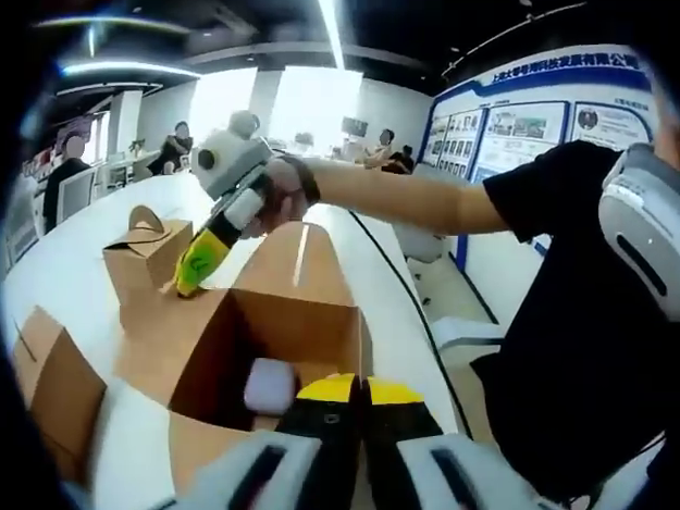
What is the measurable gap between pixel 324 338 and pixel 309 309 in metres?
0.030

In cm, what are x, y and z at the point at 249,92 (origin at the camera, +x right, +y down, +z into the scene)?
(-176.7, -313.1, 335.2)

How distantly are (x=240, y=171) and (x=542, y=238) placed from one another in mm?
1622

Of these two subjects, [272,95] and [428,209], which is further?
[272,95]

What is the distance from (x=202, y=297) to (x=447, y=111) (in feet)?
12.062

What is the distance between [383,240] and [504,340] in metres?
0.325

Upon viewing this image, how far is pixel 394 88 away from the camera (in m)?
3.239

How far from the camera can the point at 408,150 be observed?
363.3cm

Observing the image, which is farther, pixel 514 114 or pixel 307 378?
pixel 514 114

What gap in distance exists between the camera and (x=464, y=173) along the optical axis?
7.206 ft

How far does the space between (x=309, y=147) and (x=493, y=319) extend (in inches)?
112.80

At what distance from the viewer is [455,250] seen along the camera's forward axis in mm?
2254

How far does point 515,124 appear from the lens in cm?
125.2

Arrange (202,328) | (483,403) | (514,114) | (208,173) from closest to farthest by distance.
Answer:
(202,328), (208,173), (483,403), (514,114)

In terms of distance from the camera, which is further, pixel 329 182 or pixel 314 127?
pixel 314 127

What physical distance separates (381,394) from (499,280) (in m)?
1.867

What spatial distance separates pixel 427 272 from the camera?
6.538 ft

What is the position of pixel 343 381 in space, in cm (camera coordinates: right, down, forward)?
(0.1, 6.0, 9.9)

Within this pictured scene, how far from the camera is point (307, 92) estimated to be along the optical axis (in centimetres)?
341.8

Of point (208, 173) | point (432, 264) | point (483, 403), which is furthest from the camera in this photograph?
point (432, 264)

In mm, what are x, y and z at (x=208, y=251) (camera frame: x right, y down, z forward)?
(-91, -4, 140)

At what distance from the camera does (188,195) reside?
602 millimetres

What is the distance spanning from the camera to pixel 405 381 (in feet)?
0.642
